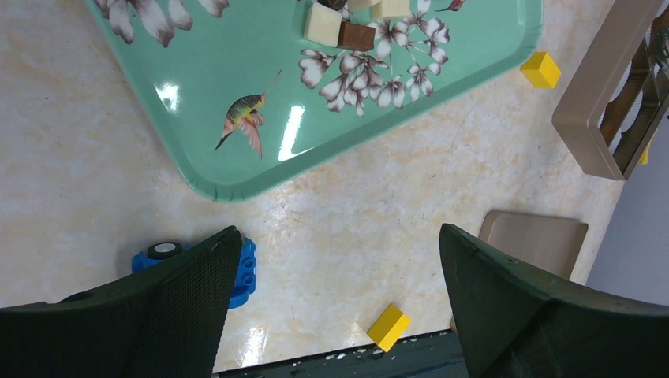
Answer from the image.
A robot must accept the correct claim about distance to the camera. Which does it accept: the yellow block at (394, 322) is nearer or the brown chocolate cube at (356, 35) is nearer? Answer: The brown chocolate cube is nearer.
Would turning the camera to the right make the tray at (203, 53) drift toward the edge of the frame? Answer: Yes.
